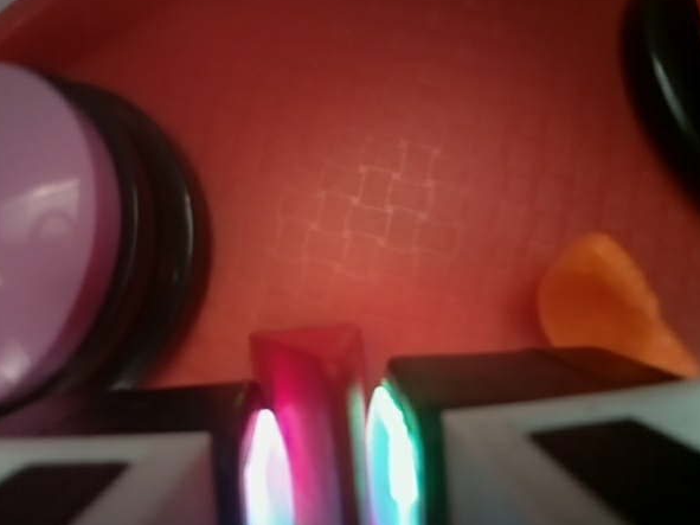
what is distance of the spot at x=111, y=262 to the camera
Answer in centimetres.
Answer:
~6.7 cm
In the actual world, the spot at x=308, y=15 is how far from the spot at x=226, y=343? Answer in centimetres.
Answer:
~8.4 cm
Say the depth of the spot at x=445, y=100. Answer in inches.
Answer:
~3.8 in
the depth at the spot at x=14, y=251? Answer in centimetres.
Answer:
~6.2 cm
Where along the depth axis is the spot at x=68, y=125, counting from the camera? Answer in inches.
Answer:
~2.6 in
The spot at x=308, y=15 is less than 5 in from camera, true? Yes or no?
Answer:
Yes
